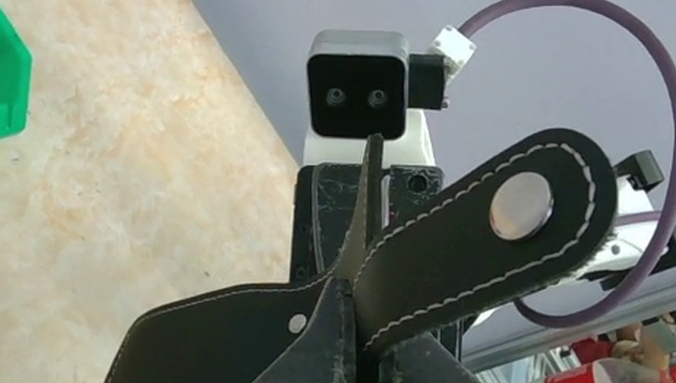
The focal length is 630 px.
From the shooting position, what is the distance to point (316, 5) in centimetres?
88.5

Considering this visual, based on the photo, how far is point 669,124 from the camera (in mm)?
782

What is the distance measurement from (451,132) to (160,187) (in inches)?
16.35

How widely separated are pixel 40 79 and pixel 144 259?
0.19 m

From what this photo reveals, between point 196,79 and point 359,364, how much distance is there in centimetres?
74.6

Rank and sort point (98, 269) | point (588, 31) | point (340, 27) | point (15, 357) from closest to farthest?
point (15, 357), point (98, 269), point (588, 31), point (340, 27)

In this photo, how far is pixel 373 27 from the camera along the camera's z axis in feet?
2.85

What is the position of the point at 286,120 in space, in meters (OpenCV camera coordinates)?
(-0.076, -0.106, 0.961)

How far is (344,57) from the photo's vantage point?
26.1 cm

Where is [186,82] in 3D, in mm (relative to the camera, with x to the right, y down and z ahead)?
(-183, -132, 782)

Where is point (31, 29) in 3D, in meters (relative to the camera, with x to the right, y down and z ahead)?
(-0.290, -0.153, 0.617)

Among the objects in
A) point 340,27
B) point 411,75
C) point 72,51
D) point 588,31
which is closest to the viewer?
point 411,75

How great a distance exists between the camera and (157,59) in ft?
2.48

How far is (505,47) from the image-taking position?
2.683ft

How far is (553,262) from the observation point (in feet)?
0.26

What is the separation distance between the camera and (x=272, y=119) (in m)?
0.96

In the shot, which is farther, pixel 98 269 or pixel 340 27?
pixel 340 27

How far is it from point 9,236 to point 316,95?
0.35 m

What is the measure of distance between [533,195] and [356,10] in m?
0.82

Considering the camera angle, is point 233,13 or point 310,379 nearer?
point 310,379

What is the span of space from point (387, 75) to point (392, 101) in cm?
1.2

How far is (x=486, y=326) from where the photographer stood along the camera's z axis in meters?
0.98

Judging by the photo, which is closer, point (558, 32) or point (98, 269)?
point (98, 269)
